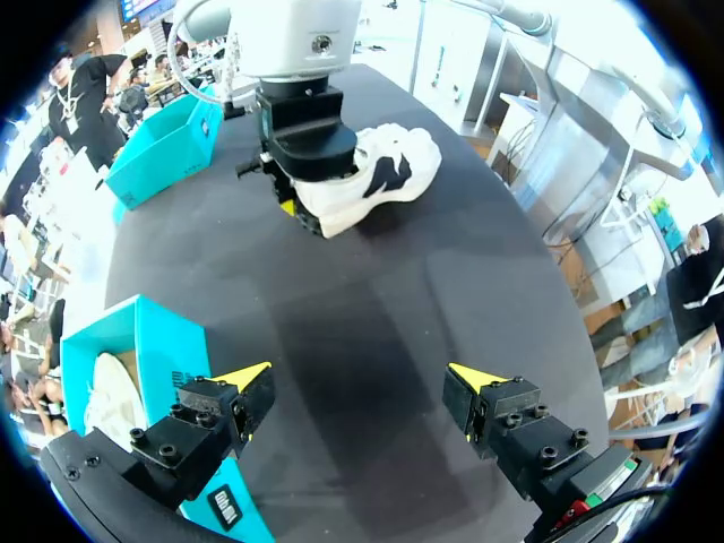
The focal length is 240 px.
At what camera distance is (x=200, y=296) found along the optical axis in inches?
12.89

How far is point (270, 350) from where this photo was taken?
300mm

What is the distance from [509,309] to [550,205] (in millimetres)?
553

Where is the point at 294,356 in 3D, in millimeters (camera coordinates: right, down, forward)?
(-87, 106, 297)

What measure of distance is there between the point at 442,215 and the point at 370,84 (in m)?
0.66

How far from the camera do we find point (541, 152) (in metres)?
0.52

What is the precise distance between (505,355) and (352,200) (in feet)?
1.03

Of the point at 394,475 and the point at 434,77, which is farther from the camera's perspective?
the point at 434,77

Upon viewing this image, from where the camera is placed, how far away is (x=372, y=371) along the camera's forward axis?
29.1 centimetres

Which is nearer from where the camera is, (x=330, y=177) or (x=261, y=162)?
(x=330, y=177)

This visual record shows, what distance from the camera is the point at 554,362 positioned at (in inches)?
11.24

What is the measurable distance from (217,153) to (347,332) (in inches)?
22.20

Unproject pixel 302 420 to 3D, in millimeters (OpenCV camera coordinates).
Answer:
(-74, 184, 262)

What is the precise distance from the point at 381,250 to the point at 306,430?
0.28 metres

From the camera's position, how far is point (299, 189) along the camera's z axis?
0.922 feet

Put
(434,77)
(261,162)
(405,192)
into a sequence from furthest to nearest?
1. (434,77)
2. (405,192)
3. (261,162)

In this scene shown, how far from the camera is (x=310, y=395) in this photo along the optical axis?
10.88 inches

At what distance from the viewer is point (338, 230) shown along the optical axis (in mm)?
336

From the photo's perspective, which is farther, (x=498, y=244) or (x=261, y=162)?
(x=498, y=244)

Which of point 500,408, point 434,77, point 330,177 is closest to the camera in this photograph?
point 500,408

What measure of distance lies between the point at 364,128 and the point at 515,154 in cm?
95.9

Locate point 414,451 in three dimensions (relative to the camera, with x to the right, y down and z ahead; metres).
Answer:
(0.071, 0.227, 0.245)

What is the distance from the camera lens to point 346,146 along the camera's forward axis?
0.18 m
